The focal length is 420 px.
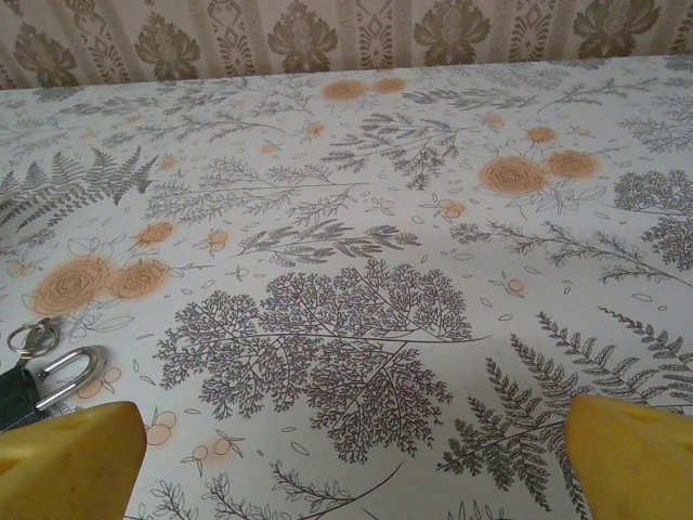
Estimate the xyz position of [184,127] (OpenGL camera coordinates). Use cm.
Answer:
(-14.3, 11.5, -36.5)

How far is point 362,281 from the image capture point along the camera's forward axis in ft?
0.754

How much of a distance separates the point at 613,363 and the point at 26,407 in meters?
0.262

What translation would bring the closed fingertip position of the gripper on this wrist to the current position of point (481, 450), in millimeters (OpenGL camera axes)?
(51, -39, -72)

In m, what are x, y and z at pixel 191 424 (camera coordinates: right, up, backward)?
(-0.069, -0.072, -0.184)

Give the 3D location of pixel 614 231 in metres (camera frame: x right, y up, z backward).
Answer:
(0.149, 0.016, -0.236)

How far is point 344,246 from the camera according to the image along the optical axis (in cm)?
24.9

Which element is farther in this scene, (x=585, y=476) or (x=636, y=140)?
(x=636, y=140)

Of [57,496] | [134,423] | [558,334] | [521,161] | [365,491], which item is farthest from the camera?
[521,161]

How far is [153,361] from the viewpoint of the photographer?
0.208 metres

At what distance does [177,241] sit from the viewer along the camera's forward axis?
0.872 ft

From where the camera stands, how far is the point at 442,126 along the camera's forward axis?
326 millimetres

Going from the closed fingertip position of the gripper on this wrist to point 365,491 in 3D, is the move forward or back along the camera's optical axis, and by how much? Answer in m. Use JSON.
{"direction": "forward", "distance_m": 0.066}

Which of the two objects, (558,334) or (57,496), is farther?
(558,334)

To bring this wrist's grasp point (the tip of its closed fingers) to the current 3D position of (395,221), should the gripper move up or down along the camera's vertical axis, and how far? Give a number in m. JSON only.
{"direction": "up", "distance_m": 0.059}

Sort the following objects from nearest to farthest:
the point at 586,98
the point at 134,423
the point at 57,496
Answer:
the point at 57,496, the point at 134,423, the point at 586,98

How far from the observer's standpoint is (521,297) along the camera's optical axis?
213 mm

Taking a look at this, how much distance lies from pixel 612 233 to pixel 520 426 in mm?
131

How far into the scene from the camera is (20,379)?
7.68 inches

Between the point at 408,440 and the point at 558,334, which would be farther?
the point at 558,334

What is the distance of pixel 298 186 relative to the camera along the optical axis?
292 millimetres

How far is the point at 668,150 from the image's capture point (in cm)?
28.0

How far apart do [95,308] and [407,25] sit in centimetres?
35.0

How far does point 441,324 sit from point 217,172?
0.663 ft

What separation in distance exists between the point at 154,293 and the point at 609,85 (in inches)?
14.88

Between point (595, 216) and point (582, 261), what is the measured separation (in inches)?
1.55

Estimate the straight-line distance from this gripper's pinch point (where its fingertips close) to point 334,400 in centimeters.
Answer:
9.6
